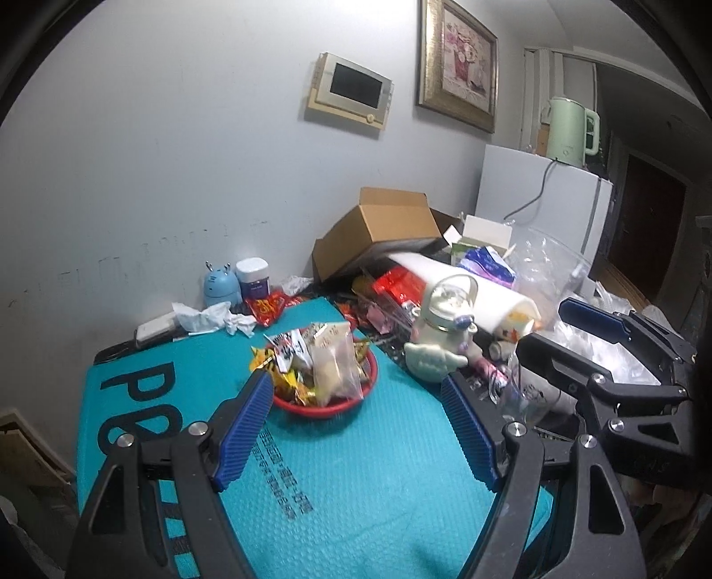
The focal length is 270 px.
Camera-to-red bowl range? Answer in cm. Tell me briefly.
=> Roughly 32.5 cm.
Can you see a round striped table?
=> Nope
